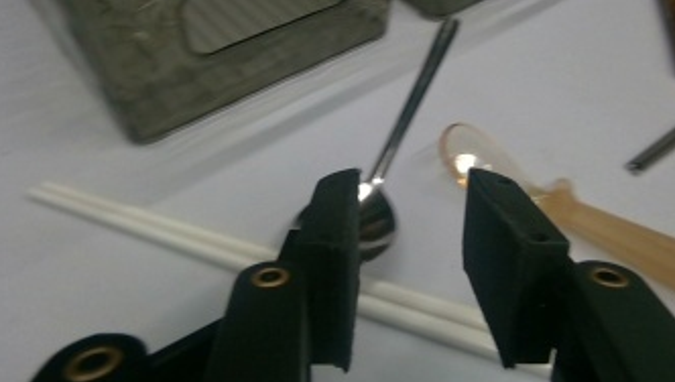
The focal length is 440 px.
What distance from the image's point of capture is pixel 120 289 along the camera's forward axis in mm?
161

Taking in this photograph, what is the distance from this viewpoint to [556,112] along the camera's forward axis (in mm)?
218

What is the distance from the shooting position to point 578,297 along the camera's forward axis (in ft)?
0.21

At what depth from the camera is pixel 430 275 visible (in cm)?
16.5

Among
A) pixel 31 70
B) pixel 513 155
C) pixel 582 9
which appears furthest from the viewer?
pixel 582 9

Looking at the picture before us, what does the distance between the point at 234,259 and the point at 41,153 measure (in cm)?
10.0

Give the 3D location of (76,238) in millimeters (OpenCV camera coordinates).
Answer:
(-96, 18, 172)

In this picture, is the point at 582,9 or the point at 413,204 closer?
the point at 413,204

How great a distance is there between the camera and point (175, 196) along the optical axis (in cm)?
18.4

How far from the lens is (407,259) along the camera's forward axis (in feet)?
0.56

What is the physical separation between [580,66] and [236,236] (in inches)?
8.31

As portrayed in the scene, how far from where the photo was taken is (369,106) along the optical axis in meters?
0.22

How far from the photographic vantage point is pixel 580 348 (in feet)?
0.21

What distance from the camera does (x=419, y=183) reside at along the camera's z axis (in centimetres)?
18.9

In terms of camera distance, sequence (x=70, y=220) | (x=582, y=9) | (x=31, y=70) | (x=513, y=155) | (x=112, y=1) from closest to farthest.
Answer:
(x=112, y=1) → (x=70, y=220) → (x=513, y=155) → (x=31, y=70) → (x=582, y=9)

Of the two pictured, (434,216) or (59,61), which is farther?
(59,61)

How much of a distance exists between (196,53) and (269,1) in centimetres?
3.9

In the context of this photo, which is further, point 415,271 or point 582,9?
point 582,9

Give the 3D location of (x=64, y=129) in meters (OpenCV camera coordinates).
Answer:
(-0.120, -0.028, 0.203)

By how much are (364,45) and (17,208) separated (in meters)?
0.18

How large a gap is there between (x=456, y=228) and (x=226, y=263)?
3.56 inches

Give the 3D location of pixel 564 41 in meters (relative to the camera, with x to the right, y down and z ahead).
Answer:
(0.138, -0.091, 0.254)
